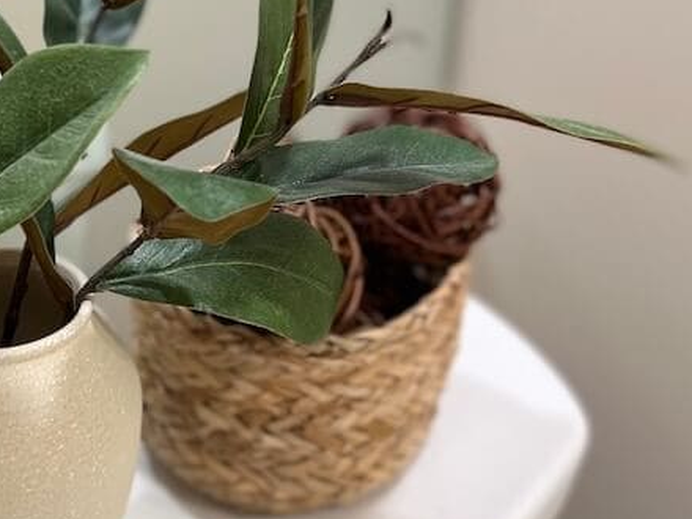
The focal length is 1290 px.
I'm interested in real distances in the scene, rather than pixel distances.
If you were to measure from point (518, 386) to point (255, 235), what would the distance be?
0.30m

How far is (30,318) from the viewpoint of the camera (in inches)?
20.6

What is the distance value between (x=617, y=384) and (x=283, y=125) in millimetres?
594

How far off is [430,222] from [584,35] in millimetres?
326

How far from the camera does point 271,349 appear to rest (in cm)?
57

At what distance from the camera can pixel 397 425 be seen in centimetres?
63

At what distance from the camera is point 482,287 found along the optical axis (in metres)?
1.07

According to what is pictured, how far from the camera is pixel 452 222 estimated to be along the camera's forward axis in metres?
0.64

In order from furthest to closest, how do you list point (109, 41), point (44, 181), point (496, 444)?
point (496, 444) > point (109, 41) > point (44, 181)

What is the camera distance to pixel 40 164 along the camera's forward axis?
39 cm

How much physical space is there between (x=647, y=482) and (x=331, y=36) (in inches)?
16.3

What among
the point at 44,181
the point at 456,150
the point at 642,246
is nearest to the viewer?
the point at 44,181

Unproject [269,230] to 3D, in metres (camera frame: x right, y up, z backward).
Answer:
(-0.03, 0.01, -0.48)

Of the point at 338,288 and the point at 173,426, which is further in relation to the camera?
the point at 173,426

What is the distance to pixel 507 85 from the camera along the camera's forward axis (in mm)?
971

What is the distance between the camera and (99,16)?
55 cm

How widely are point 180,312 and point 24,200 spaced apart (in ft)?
0.66

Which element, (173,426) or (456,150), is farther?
(173,426)

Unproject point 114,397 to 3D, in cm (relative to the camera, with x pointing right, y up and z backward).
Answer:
(-9, -5, -50)

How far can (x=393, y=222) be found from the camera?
63 centimetres

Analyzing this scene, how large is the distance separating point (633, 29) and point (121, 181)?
19.2 inches

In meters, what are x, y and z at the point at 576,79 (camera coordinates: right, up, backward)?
(0.16, 0.13, -0.92)

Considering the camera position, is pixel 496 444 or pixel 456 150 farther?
pixel 496 444
